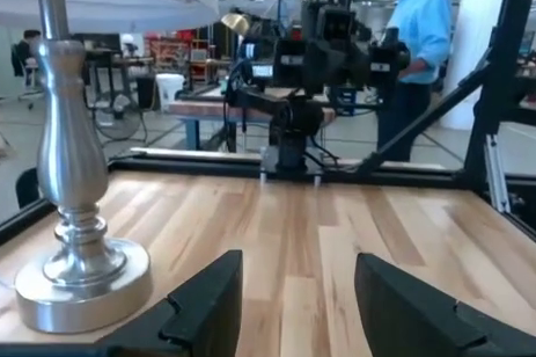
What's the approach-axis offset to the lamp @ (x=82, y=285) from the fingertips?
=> 212 mm
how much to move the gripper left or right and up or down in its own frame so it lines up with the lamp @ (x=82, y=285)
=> 193 mm to the left / 138 mm down
